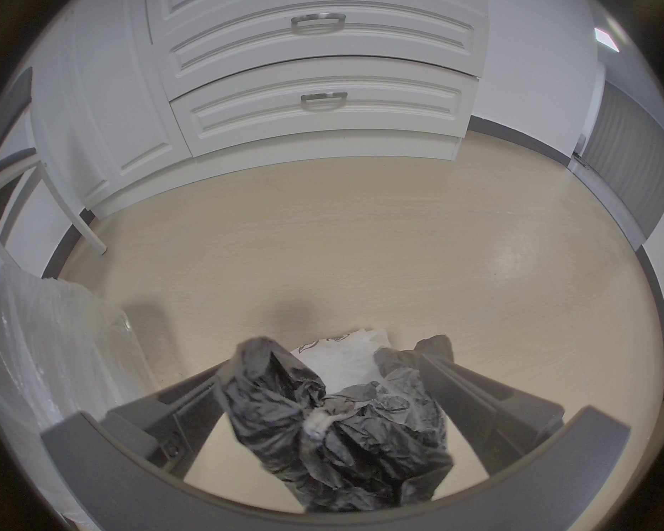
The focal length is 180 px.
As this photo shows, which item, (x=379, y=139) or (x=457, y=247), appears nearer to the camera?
(x=457, y=247)

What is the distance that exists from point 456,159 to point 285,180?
0.534m

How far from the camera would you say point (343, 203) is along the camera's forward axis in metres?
0.346

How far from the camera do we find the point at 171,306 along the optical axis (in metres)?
0.235

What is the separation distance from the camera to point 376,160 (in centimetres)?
45.8

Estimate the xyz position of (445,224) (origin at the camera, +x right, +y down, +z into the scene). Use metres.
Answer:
(0.204, -0.074, 0.298)

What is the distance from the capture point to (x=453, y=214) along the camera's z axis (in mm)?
314

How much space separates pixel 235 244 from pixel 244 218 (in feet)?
0.229

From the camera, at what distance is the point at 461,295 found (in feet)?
0.712

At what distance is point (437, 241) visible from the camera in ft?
0.904

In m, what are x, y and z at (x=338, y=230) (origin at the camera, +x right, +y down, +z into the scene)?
(0.011, -0.058, 0.302)

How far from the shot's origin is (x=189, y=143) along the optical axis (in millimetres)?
380

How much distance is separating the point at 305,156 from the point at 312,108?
13.4 cm

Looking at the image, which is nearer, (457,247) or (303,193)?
(457,247)

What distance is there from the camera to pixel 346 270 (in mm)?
255

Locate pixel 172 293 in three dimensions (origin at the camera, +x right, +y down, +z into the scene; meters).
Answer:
(-0.271, 0.046, 0.250)

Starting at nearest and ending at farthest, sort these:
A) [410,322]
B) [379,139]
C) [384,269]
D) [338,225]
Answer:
[410,322] → [384,269] → [338,225] → [379,139]

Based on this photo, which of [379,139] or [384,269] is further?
[379,139]

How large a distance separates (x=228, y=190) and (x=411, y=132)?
50.8 centimetres

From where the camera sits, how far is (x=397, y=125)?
389mm

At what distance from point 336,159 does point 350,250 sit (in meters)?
0.333

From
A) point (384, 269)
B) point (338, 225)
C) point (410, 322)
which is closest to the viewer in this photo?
point (410, 322)

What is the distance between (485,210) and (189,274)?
1.956 ft
